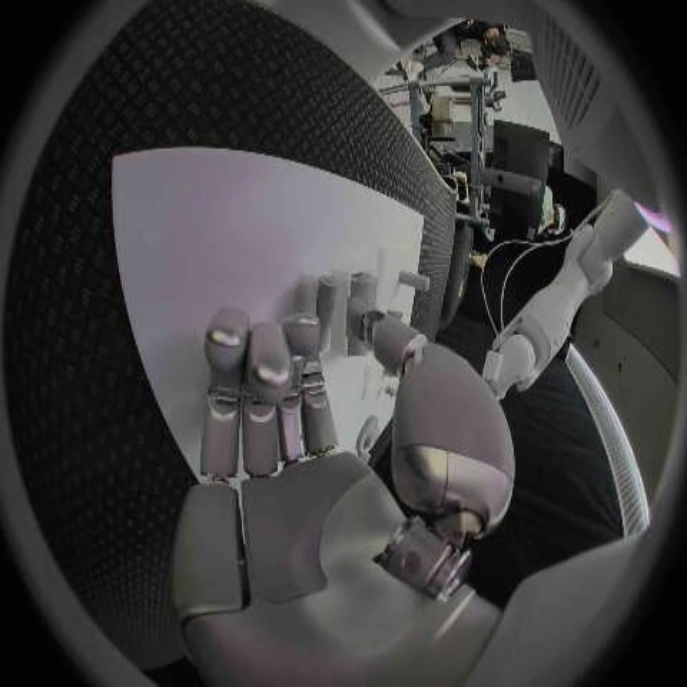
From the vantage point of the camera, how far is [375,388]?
31.5 cm

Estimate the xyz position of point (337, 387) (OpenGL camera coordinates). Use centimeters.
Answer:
(-0.3, -4.3, -22.1)

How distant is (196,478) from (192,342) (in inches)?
3.48

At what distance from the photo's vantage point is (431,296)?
47.6 centimetres

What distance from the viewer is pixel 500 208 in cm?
75.2

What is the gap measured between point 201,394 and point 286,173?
129 millimetres

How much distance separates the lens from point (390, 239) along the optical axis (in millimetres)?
229

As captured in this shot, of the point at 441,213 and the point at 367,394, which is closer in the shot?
the point at 367,394

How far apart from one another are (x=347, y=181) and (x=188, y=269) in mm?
140

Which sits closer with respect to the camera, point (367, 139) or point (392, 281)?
point (367, 139)

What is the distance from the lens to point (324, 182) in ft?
0.43

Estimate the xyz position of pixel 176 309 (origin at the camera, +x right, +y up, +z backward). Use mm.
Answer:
(-88, 14, -81)

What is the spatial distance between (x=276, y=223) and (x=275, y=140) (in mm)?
46

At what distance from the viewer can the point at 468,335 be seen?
201.0 centimetres

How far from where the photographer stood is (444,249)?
1.618 feet

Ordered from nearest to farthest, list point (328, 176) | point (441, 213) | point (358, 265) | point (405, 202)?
point (328, 176)
point (358, 265)
point (405, 202)
point (441, 213)

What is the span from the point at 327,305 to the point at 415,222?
0.24 metres

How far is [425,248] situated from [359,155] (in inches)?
10.07

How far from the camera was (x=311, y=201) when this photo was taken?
0.13 meters

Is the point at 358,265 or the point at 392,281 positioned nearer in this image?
the point at 358,265

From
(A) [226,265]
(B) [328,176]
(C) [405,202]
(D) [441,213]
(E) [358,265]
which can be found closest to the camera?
(A) [226,265]

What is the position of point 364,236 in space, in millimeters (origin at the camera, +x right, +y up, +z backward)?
(25, 87, -188)

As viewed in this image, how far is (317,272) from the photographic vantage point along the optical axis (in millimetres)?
154
